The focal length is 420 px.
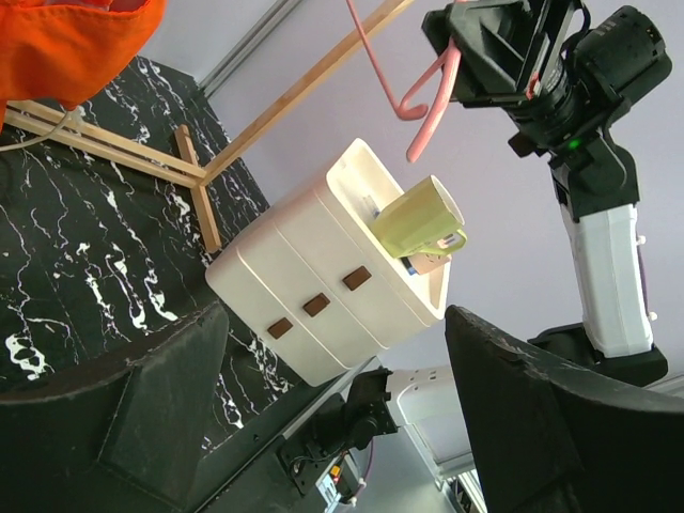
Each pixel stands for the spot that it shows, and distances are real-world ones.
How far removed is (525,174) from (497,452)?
0.76 meters

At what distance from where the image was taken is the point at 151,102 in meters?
0.77

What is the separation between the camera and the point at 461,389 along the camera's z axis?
13.2cm

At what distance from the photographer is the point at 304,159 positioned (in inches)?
36.70

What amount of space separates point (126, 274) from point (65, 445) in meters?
0.52

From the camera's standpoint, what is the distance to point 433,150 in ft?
2.72

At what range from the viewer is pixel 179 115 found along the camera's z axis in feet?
2.70

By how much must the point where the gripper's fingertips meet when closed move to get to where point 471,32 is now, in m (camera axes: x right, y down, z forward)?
(0.087, -0.171, 0.125)

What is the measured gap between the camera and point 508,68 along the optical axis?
29.8 centimetres

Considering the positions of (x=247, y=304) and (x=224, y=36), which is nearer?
(x=247, y=304)

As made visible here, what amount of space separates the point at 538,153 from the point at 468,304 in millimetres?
468

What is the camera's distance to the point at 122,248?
1.778 feet

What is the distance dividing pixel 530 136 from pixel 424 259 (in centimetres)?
27.7

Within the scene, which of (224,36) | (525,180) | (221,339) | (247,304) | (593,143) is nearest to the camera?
(221,339)

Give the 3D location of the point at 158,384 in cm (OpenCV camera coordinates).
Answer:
(-4.1, 2.8, 9.2)

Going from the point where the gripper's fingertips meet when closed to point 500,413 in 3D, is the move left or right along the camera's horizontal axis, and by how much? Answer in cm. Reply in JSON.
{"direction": "right", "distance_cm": 4.0}

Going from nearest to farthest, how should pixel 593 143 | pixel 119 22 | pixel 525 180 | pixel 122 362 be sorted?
pixel 122 362, pixel 119 22, pixel 593 143, pixel 525 180

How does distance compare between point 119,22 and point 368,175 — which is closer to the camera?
point 119,22

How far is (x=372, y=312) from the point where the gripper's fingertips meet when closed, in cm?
46.4

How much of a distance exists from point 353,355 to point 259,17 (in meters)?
0.76

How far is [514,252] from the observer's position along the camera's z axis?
797 millimetres

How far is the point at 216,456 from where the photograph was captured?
49.3cm

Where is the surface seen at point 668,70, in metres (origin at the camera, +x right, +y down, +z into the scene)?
(0.276, -0.162, 0.350)

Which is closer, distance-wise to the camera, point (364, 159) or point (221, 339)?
point (221, 339)

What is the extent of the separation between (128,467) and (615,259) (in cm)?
46.5

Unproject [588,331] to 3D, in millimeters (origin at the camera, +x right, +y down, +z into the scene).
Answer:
(278, 81, 470)

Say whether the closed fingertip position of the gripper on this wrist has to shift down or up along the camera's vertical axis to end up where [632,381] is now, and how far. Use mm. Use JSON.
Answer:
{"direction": "down", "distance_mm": 112}
